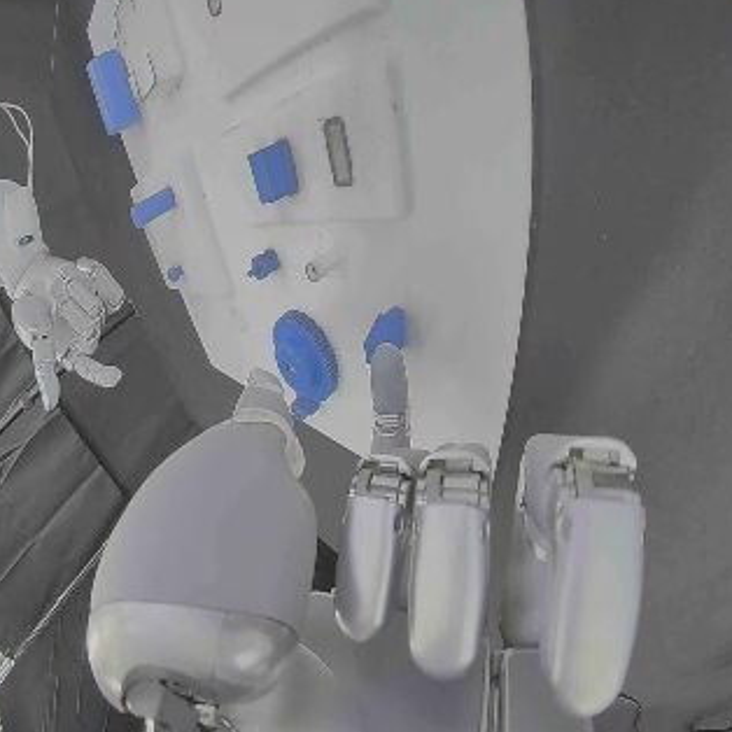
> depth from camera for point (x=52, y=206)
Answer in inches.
Approximately 26.4 in.
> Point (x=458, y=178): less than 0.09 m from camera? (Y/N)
N.
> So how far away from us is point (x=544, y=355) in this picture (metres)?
Approximately 0.129 m.
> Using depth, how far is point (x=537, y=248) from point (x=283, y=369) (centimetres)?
Approximately 17.8 cm.
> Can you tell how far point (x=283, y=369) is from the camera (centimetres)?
Approximately 23.1 cm.
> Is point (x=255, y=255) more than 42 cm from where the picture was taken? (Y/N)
N.
